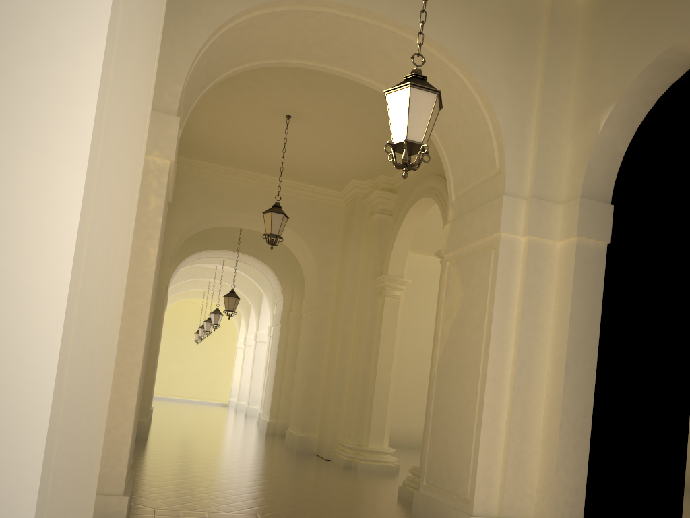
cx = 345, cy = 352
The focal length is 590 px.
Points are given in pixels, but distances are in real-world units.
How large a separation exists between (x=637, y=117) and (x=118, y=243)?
6.15 m

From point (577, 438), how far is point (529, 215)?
2.51 meters

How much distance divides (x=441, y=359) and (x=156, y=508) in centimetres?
392

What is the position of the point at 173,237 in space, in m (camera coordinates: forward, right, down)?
(13.81, -4.01, -2.72)

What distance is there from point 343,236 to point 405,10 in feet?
28.0

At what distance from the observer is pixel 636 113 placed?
6244 mm

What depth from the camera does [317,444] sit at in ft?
48.0

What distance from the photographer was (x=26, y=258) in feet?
3.80

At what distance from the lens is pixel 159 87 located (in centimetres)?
559

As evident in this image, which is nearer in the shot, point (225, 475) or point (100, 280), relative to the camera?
point (100, 280)

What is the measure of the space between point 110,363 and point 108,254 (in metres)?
0.66

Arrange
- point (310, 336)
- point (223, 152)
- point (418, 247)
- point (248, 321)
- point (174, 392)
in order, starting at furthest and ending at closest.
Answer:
point (174, 392)
point (248, 321)
point (418, 247)
point (310, 336)
point (223, 152)

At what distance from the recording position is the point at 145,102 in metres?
2.25

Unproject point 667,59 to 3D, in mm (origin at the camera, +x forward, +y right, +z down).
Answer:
(5690, 3109, -2828)

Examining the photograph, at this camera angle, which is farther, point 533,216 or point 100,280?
point 533,216

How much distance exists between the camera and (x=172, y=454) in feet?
38.1

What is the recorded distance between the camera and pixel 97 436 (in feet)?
7.16

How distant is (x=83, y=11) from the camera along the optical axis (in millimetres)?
1202

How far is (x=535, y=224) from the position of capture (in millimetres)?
6618

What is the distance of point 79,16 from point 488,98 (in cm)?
626

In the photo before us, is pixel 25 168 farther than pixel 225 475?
No

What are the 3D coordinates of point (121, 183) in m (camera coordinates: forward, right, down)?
(1.84, -0.70, -0.53)

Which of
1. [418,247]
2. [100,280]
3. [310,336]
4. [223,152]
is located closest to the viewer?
[100,280]
